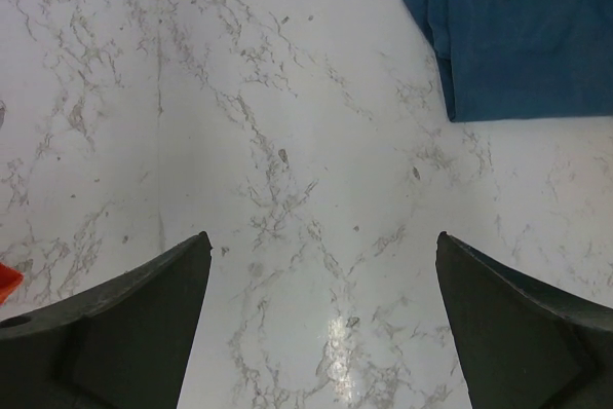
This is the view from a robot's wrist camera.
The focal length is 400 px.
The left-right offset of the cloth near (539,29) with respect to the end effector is 232 millimetres to the right.
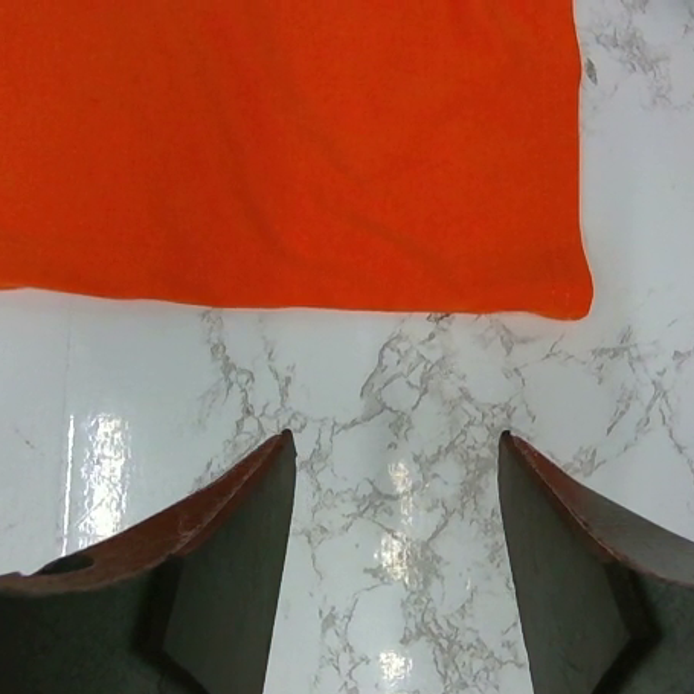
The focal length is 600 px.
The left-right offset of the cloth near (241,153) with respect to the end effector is 69 millimetres to the left.
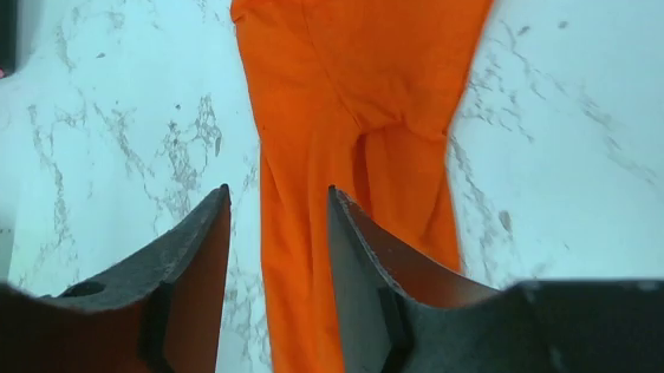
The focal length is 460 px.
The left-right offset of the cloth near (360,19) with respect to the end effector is 68 millimetres to the right.
